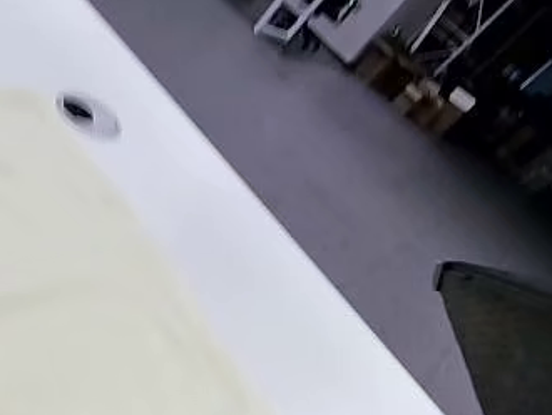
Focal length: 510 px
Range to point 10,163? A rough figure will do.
32 cm
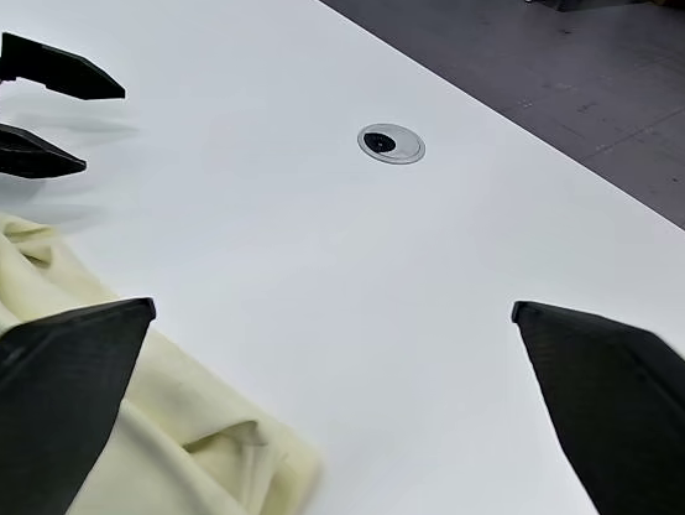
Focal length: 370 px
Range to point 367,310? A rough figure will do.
23 cm
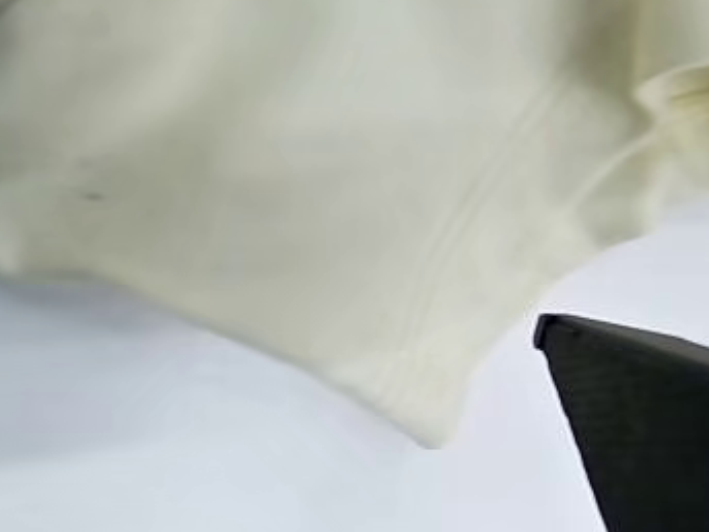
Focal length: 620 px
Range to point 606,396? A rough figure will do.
9 cm
